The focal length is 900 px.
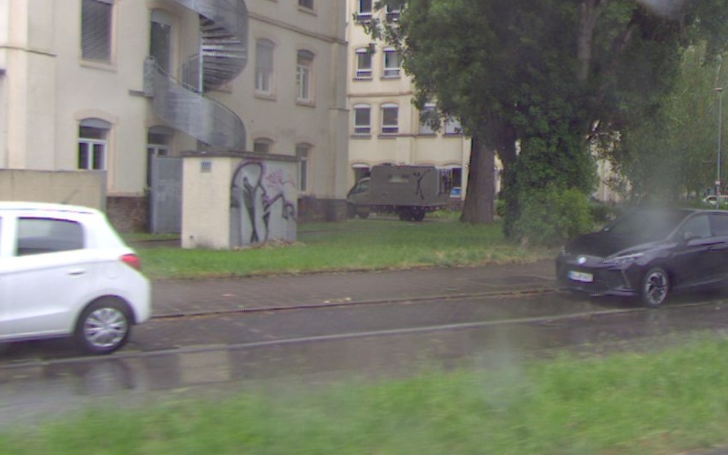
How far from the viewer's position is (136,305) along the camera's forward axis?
32.1 ft

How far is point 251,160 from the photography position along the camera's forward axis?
892 inches

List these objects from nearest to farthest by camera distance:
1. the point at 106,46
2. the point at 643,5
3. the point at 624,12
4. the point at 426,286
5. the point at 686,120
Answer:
the point at 426,286, the point at 624,12, the point at 643,5, the point at 106,46, the point at 686,120

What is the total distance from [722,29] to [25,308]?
1826cm

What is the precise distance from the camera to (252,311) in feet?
39.0

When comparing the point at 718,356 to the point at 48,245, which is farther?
the point at 48,245

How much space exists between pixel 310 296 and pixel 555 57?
10.2m

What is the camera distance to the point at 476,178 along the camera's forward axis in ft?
116

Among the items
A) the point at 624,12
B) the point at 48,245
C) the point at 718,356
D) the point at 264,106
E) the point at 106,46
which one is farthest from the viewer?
the point at 264,106

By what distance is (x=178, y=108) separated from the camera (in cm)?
2843

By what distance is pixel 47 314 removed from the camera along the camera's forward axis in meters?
9.29

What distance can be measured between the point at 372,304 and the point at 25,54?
16.5 metres

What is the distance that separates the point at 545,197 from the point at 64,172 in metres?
12.0

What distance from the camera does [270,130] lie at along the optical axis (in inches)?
1421

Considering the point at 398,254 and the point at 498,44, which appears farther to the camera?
the point at 498,44

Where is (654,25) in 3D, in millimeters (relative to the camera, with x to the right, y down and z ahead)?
(6641, -4423, 19796)

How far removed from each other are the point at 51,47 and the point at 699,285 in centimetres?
1909

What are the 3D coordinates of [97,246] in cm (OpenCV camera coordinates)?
(-273, 17, 956)

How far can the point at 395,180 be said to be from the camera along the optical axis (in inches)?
2039

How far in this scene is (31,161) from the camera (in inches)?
880

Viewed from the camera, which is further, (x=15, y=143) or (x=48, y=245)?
(x=15, y=143)

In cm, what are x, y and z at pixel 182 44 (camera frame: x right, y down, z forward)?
(-620, -610, 3142)

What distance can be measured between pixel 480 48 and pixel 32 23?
13331mm
